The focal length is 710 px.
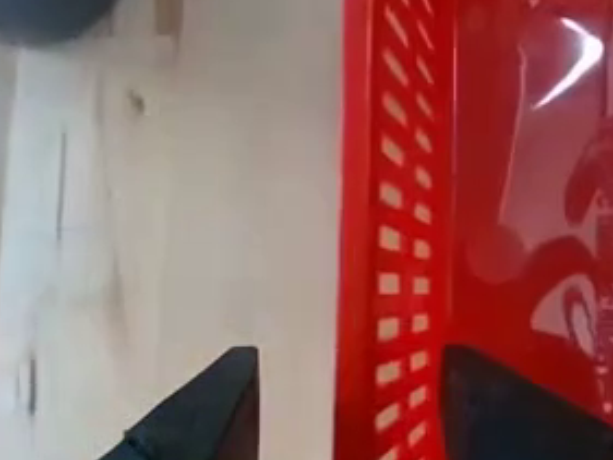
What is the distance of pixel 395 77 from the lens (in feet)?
0.39

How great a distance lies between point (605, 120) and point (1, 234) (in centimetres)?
14.0

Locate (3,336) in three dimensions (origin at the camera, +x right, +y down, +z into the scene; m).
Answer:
(-0.074, 0.026, 0.170)

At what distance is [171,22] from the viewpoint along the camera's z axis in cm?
16.9

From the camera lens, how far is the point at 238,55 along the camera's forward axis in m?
0.17

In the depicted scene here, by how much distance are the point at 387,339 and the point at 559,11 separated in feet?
0.27

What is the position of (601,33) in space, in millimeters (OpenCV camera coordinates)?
(59, -39, 144)

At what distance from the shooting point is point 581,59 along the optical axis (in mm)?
144

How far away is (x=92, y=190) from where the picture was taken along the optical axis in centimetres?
16.9

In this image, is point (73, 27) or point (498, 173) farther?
point (73, 27)

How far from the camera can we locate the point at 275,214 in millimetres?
159

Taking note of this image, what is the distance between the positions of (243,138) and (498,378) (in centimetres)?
9.1

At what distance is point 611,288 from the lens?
13.9 cm

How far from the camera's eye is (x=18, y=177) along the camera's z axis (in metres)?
0.17

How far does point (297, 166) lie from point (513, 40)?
0.05 meters

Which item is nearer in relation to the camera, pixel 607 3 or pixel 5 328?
pixel 607 3

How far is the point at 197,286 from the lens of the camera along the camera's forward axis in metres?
0.16

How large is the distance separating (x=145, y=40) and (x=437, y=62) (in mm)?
71

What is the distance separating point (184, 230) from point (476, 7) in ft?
0.26

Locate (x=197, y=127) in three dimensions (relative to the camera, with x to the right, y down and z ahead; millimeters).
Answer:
(-25, -24, 165)

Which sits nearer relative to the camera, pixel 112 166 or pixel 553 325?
pixel 553 325
